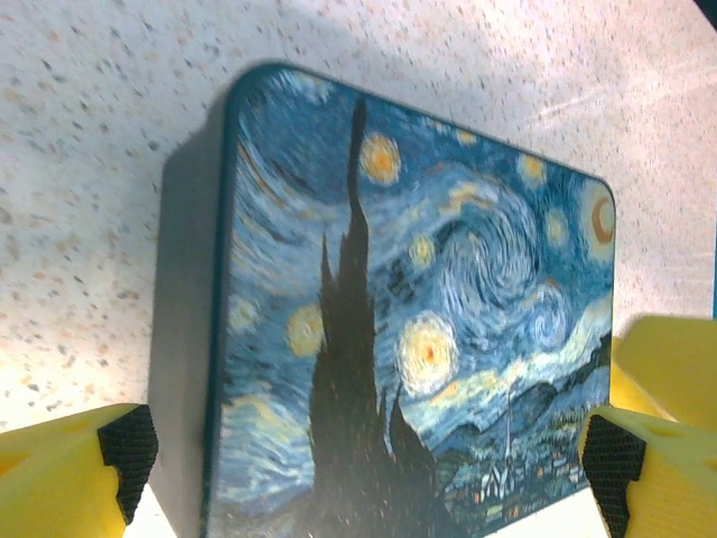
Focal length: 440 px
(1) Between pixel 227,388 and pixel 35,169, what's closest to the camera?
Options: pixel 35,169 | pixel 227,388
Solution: pixel 227,388
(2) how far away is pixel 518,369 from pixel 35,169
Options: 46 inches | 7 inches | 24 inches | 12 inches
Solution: 7 inches
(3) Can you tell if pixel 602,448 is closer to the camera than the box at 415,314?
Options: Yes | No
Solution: Yes
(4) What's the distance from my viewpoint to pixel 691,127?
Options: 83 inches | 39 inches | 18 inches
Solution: 18 inches
